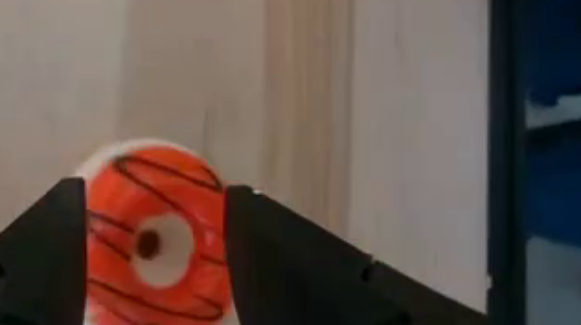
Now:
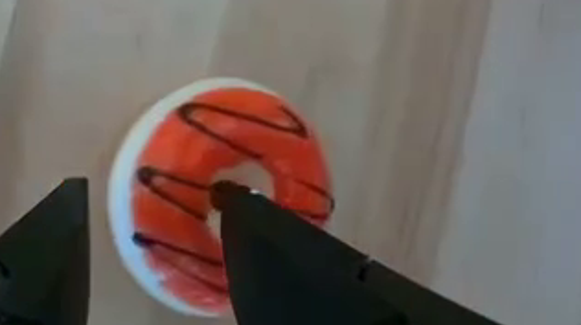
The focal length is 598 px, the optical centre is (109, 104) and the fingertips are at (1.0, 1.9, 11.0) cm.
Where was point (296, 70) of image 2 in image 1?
[193, 122]
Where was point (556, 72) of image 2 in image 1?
[417, 77]
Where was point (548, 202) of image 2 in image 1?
[433, 197]
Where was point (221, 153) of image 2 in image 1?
[149, 201]
